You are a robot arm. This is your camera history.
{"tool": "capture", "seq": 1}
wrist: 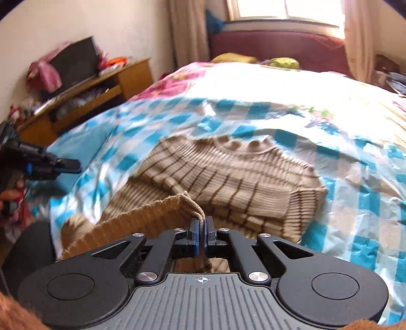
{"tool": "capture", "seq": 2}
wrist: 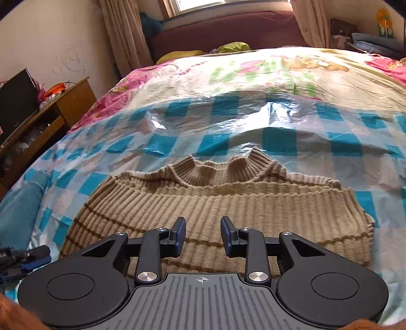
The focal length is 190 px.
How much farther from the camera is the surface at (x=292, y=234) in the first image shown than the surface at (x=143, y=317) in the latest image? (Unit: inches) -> 8.0 inches
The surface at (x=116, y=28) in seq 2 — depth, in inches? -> 60.7 inches
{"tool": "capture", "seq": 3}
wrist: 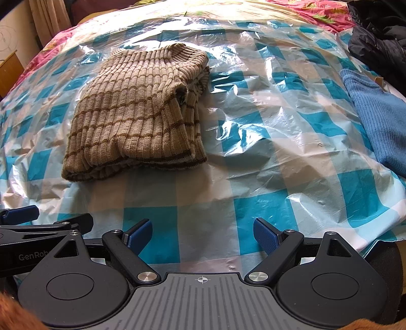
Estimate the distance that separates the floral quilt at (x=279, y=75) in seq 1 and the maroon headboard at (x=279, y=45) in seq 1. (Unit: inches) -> 47.0 inches
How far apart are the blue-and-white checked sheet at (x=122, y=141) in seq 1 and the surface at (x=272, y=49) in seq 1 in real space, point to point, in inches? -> 77.2 inches
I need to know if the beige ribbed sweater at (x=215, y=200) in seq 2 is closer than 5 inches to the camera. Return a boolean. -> false
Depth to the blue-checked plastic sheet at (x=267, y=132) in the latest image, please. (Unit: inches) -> 8.0 inches
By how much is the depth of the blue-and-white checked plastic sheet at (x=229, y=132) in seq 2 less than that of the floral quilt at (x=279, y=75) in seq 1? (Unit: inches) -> 20.9 inches
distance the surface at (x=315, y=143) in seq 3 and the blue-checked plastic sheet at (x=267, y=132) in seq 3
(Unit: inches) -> 2.3 inches
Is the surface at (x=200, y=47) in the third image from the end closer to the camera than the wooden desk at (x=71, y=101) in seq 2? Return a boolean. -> false
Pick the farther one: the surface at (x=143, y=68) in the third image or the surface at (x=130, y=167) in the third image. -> the surface at (x=143, y=68) in the third image
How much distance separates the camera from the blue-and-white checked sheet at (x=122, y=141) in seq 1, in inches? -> 21.4 inches
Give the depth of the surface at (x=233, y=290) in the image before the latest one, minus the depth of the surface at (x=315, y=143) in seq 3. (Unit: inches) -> -4.9 inches
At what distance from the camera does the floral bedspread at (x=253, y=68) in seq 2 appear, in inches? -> 22.7 inches
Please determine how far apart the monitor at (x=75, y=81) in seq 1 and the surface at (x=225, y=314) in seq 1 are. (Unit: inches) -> 72.9 inches
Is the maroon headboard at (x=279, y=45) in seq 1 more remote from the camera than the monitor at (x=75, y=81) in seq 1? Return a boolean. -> true
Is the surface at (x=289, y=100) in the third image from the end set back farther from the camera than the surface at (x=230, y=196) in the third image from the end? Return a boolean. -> true
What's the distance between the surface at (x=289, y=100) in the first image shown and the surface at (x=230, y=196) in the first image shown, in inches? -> 17.5 inches
